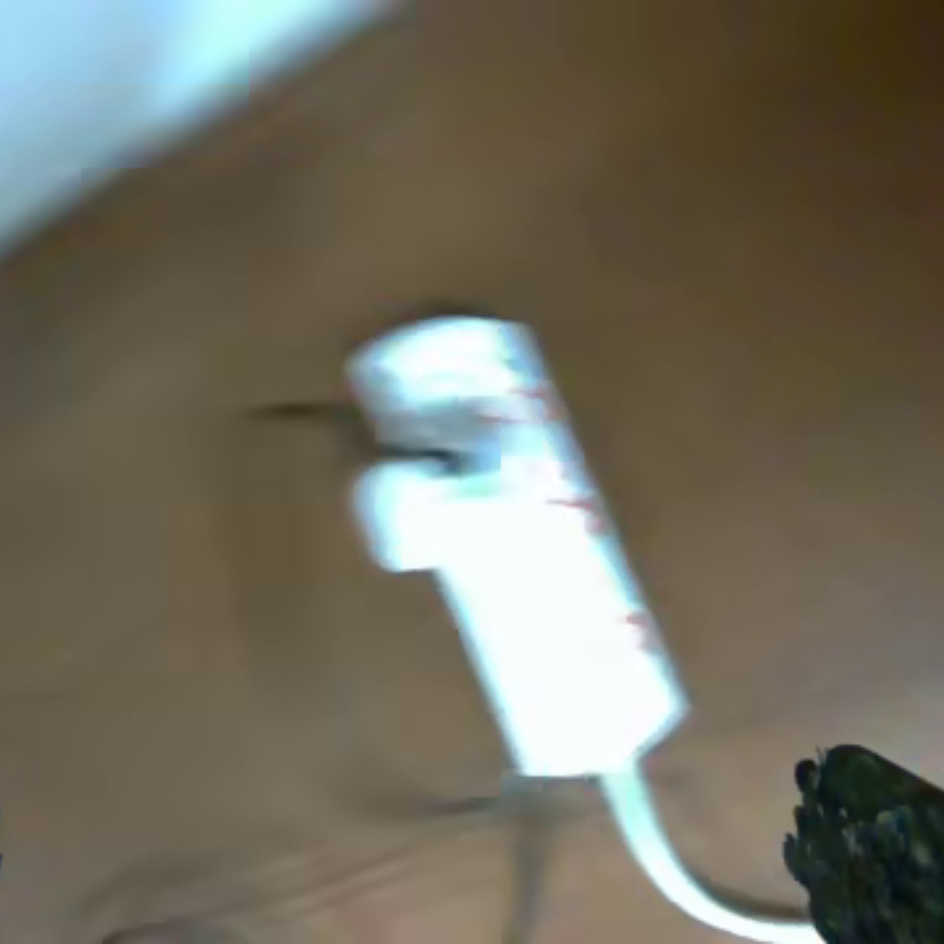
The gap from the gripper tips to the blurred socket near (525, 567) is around 11.2 in.
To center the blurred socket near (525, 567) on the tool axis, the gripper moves 1.9 in to the right and 4.9 in down.
